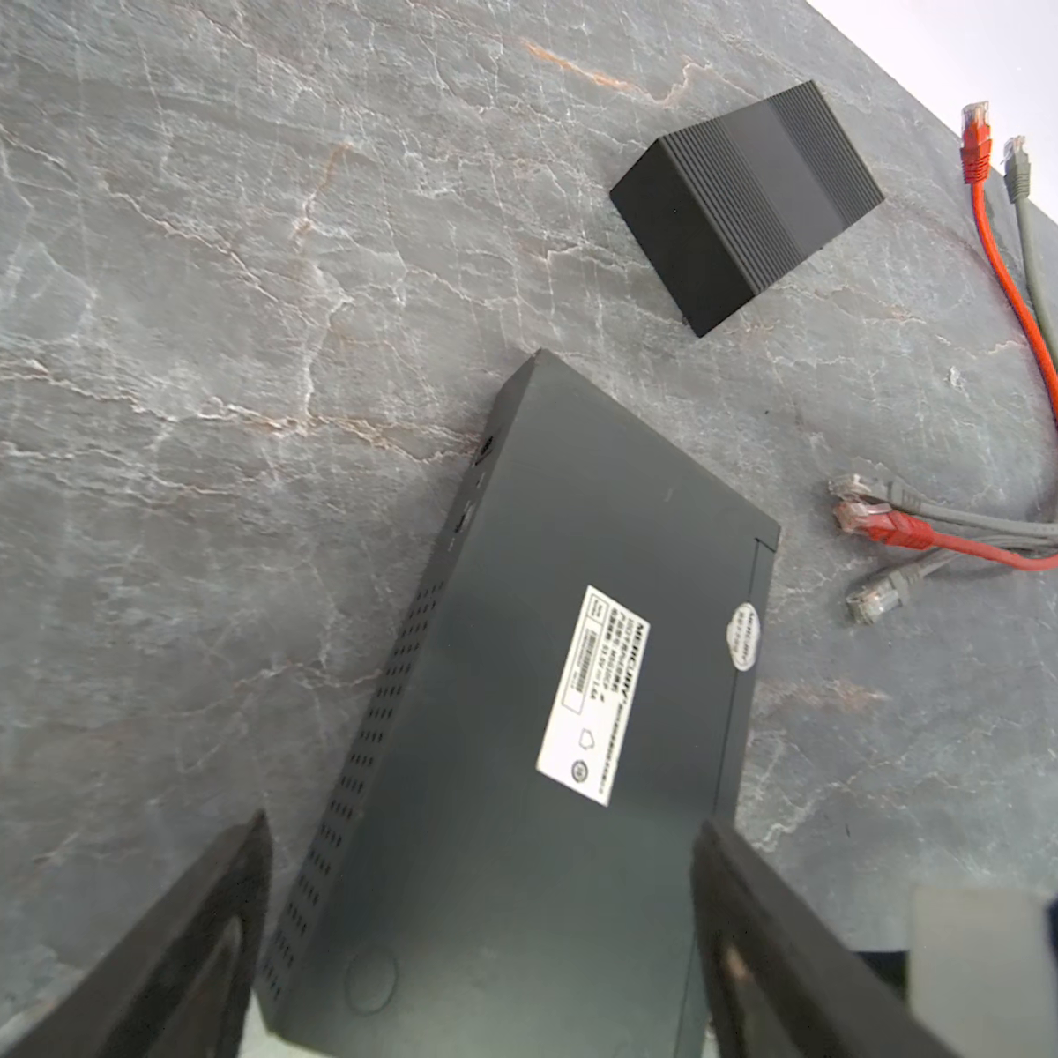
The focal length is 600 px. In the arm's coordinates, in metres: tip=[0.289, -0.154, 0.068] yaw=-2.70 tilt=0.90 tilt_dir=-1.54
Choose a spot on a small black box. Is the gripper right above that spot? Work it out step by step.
Small black box: at (746, 203)
Going straight down, the gripper lands at: (392, 839)
Gap right in the picture: about 0.133 m
Gap up in the picture: about 0.202 m
Picture right, in the arm's axes = (cos(yaw), sin(yaw)) = (cos(-2.70), sin(-2.70)) = (-0.904, -0.427)
Picture up, in the arm's axes = (-sin(yaw), cos(yaw)) = (0.427, -0.904)
Move = gap right * picture right + gap up * picture up = 0.133 * (-0.904, -0.427) + 0.202 * (0.427, -0.904) = (-0.034, -0.239) m
New position = tip + move = (0.289, -0.154) + (-0.034, -0.239) = (0.255, -0.393) m
Distance to move = sqrt((-0.034)^2 + (-0.239)^2) = 0.241 m
Lined up (within 0.02 m)? 0.241 >= 0.02, so no
